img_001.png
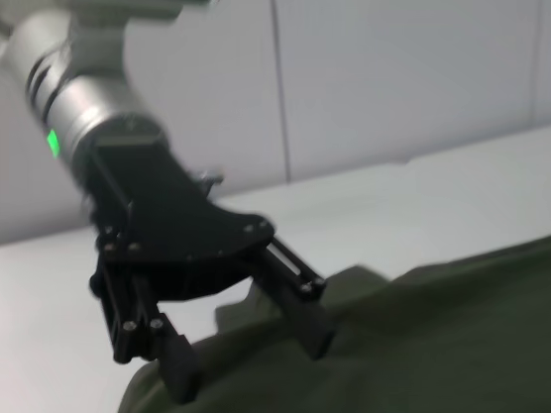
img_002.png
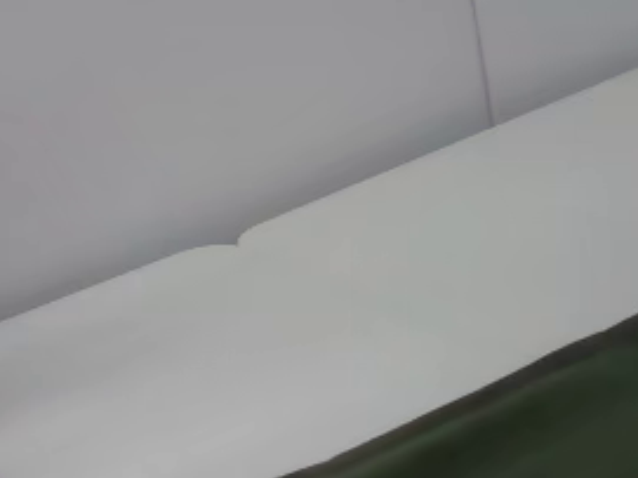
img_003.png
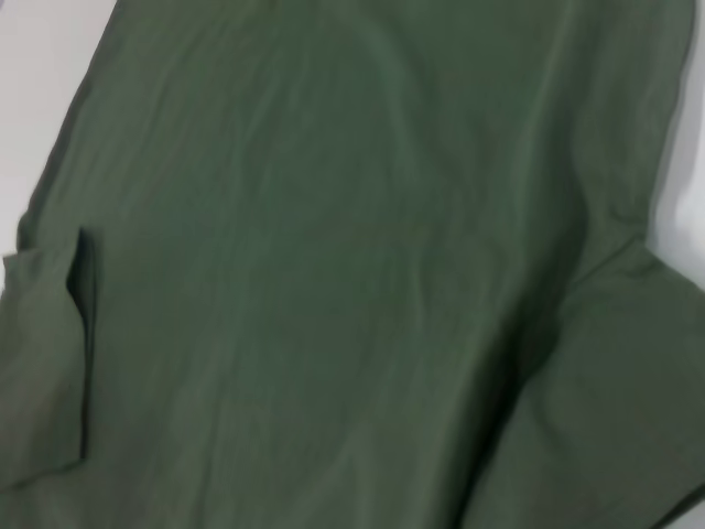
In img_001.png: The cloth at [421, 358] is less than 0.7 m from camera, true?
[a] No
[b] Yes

b

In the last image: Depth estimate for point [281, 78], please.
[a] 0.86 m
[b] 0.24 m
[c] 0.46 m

c

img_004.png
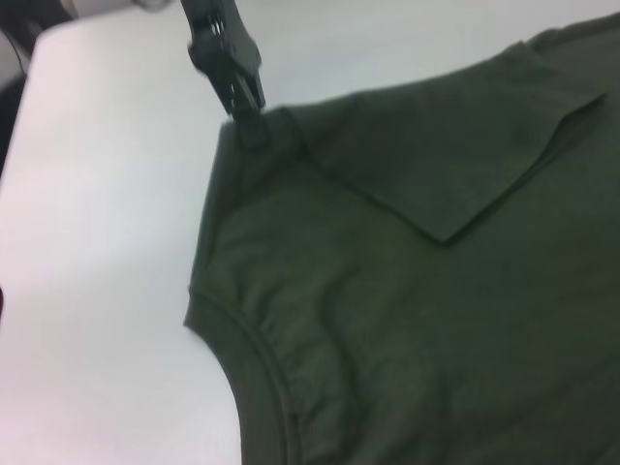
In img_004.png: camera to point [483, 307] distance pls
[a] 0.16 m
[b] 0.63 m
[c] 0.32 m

c

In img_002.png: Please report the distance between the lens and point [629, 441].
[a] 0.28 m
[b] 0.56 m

b

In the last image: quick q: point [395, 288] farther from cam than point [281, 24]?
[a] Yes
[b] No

b

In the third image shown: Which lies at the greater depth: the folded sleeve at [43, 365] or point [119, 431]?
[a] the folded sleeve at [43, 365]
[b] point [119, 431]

a

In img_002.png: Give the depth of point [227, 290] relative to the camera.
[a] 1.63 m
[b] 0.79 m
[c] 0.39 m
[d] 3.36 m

b

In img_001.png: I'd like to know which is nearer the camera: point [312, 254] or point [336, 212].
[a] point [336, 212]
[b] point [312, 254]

b

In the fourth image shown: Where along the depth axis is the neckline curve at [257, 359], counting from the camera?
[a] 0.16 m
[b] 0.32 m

b

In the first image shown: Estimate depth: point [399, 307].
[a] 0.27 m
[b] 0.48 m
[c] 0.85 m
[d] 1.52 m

b

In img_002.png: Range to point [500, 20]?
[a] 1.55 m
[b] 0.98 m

b

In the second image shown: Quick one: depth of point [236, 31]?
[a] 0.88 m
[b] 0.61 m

a

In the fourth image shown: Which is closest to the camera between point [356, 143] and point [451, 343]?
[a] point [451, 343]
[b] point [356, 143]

a

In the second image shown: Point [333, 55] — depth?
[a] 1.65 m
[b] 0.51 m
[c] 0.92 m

c

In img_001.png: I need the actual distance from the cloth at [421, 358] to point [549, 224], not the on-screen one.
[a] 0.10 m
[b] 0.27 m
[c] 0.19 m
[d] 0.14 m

b

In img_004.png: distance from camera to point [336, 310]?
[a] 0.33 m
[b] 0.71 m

a

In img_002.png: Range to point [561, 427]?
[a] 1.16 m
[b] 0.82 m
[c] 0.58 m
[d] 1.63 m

c

